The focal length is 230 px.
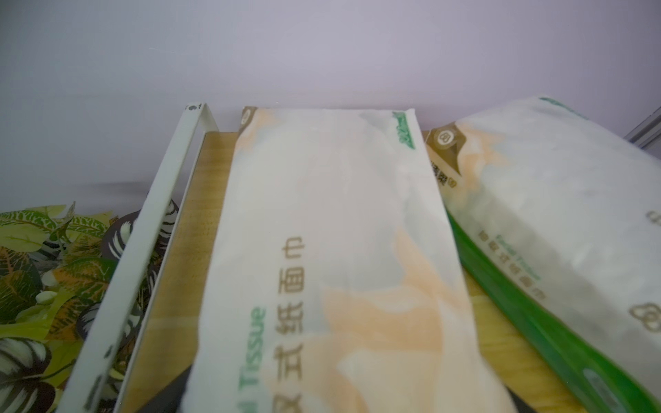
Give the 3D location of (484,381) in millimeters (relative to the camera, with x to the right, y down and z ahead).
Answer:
(45, 43, 67)

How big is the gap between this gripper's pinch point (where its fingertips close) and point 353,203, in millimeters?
58

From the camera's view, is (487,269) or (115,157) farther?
(115,157)

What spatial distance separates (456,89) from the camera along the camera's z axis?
330mm

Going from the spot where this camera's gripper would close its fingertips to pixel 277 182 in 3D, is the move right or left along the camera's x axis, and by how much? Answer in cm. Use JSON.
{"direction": "left", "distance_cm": 2.3}

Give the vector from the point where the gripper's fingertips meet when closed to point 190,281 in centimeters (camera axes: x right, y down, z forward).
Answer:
(-7.3, -2.1, 2.6)

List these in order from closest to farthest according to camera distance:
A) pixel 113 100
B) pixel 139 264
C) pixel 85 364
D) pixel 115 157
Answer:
1. pixel 85 364
2. pixel 139 264
3. pixel 113 100
4. pixel 115 157

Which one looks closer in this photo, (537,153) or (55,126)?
(537,153)

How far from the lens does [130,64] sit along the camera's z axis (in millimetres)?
259

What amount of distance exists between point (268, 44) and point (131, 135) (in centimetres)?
22.7

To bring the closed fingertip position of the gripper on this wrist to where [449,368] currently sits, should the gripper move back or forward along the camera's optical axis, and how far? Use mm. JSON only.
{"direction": "back", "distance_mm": 28}

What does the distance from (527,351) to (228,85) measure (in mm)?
359

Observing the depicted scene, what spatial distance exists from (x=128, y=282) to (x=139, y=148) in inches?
12.86

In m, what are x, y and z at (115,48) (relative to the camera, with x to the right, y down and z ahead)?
(-0.228, -0.173, 0.247)

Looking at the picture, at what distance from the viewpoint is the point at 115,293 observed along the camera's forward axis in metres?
0.098

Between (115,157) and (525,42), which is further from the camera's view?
(115,157)

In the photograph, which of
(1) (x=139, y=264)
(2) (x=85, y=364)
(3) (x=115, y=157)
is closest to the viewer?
(2) (x=85, y=364)

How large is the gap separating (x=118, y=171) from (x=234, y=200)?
15.64 inches

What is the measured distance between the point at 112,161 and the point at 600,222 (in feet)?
1.664

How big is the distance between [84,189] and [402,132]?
50.2cm

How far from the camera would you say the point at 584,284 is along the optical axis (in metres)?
0.082

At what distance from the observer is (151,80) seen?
10.78 inches

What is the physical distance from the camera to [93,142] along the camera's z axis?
32.1cm

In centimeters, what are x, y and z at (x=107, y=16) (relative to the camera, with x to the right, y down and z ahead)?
(-21.7, -18.8, 22.6)

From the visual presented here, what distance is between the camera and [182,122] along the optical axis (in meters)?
0.164

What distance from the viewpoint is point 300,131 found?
0.121 meters

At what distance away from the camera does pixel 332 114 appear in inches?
5.13
